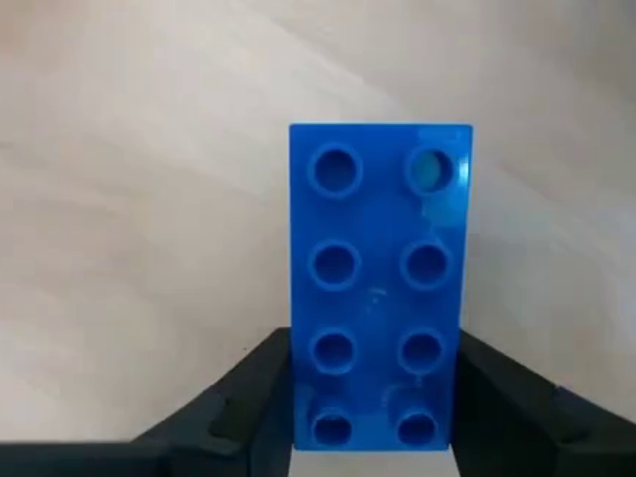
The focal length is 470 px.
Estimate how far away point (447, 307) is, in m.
0.086
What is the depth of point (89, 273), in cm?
13.4
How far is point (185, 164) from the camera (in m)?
0.127
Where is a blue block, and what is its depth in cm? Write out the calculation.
Location: (379, 174)
Endpoints: (380, 124), (380, 450)
Size in the image = 450 − 124 = 326 px
True size ≈ 6.0 cm
Distance = focal length × true size / size in the image = 470 × 6.0 / 326 = 8.7 cm
